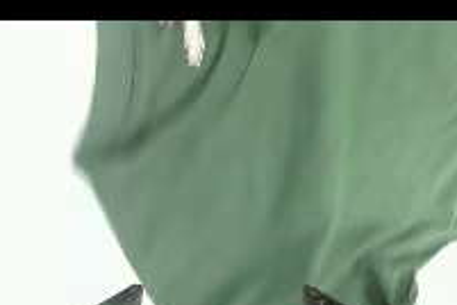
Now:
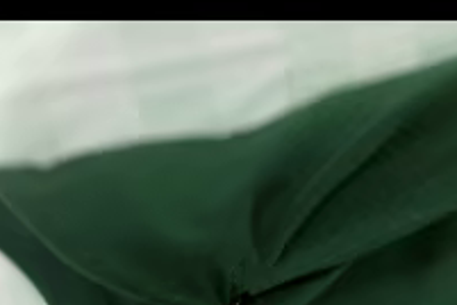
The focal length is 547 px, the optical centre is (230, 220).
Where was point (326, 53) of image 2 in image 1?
out of view
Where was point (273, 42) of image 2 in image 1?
out of view
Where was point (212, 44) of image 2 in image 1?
out of view
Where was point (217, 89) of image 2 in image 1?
out of view
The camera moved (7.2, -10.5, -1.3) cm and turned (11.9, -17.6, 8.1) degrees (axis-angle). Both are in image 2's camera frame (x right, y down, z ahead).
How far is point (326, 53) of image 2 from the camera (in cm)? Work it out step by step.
Match in image 1: out of view, so can't triangulate
Depth ≈ 27.8 cm
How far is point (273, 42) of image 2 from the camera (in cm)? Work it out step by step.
Match in image 1: out of view, so can't triangulate
Depth ≈ 26.8 cm
